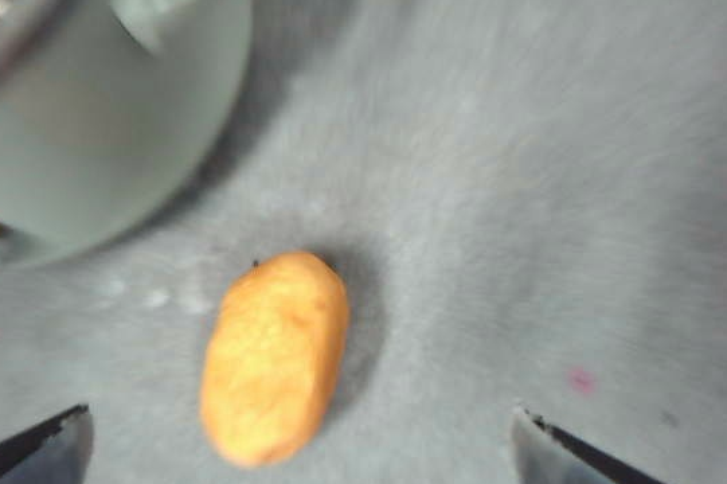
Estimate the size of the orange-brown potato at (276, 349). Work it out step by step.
Physical size ~ 9.2 cm
Edges: (240, 466), (307, 253)
Size in the image = sqrt((307 - 240)**2 + (466 - 253)**2) = 223 px
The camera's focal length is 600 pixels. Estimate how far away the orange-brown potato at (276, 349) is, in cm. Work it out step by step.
Distance = focal length * physical size / size in the image = 600 * 9.2 / 223 = 24.8 cm
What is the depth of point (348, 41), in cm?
31.5
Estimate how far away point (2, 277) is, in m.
0.33
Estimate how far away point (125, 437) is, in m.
0.30
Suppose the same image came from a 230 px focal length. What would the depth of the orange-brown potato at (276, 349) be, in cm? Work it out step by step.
Distance = focal length * physical size / size in the image = 230 * 9.2 / 223 = 9.5 cm
